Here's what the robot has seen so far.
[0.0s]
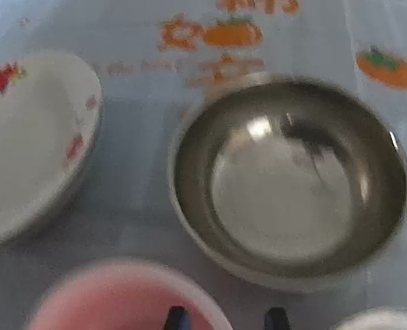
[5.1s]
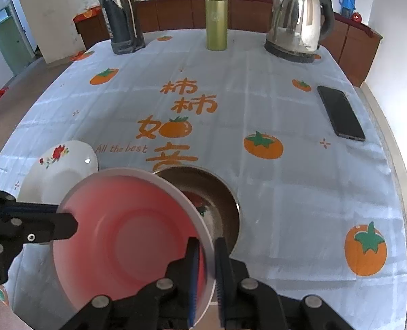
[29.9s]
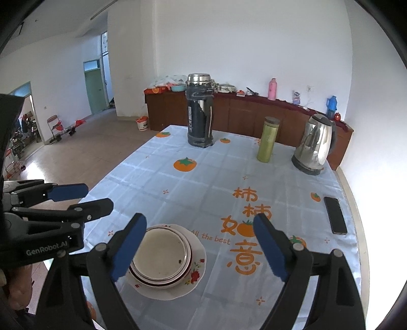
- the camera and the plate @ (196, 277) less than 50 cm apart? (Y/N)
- Y
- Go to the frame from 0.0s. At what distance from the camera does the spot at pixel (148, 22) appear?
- Somewhere near 35.2 cm.
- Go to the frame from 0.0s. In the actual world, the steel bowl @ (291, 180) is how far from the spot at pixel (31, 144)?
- Approximately 19.6 cm.
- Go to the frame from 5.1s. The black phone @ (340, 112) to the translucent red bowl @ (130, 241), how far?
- Straight line: 44.1 cm.
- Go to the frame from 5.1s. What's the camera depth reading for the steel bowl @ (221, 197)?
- Maybe 21.3 cm.
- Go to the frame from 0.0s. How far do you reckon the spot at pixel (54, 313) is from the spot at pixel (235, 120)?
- About 14.9 cm, straight-line.
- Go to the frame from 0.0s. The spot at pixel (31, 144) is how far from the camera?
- It's about 25.9 cm away.
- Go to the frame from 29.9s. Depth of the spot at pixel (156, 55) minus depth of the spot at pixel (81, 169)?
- 32.6 cm behind.
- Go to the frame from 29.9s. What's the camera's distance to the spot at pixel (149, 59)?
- The spot at pixel (149, 59) sits about 239.4 cm away.
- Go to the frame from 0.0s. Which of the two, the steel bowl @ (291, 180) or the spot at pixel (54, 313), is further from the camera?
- The steel bowl @ (291, 180), I'd say.
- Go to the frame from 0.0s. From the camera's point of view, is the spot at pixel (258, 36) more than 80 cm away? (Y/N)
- N
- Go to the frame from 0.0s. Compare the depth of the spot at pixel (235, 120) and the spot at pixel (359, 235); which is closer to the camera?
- Looks like the spot at pixel (359, 235).
